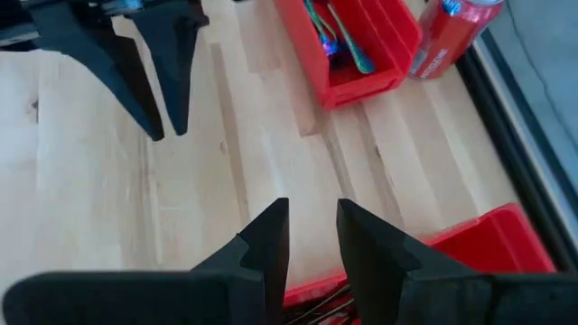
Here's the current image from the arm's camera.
**To spot the long red bin at [492, 243] near the beginning of an edge-to-edge sweep of the photo, should the sweep begin at the right or left edge?**
Right.

**Right or left: which direction should I push the red soda can at [454, 19] to widen its gap from the photo's centre line?**
Right.

